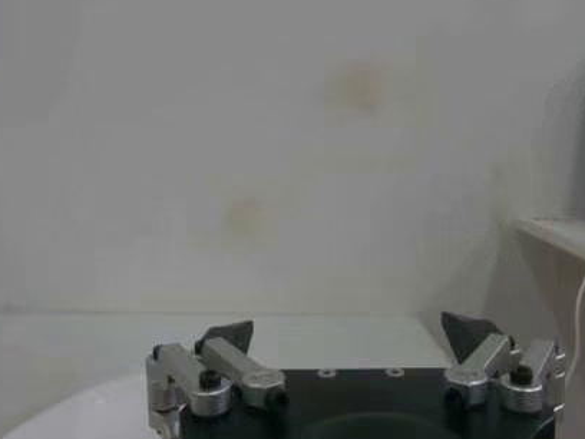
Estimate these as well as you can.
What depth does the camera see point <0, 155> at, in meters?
That's 0.611 meters.
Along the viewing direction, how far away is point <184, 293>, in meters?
Roughly 0.658 meters.
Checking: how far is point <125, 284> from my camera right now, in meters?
About 0.652 meters from the camera.
